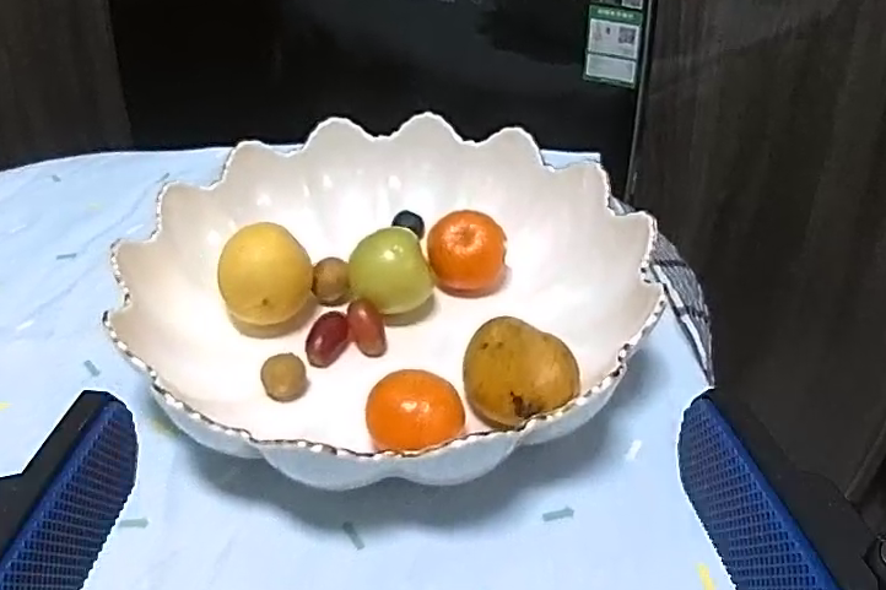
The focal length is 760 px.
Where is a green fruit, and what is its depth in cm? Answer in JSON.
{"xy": [384, 269], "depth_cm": 40.6}
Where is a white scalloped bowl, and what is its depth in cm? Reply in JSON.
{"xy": [576, 258], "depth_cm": 43.0}
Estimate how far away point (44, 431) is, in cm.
35.6
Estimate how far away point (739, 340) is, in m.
0.67
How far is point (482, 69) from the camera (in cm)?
65.7
